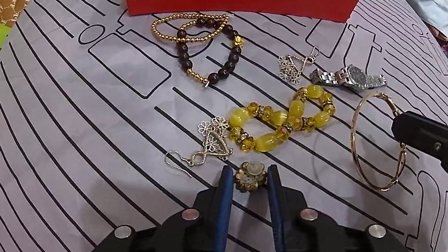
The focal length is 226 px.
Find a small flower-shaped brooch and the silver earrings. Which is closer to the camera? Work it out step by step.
Small flower-shaped brooch: at (250, 177), depth ≈ 12.6 cm
Silver earrings: at (291, 67), depth ≈ 17.4 cm
Comparison: 12.6 < 17.4
Closer to the camera: small flower-shaped brooch
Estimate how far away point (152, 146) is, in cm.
12.6
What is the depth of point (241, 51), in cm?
16.8
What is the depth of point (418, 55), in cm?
23.9
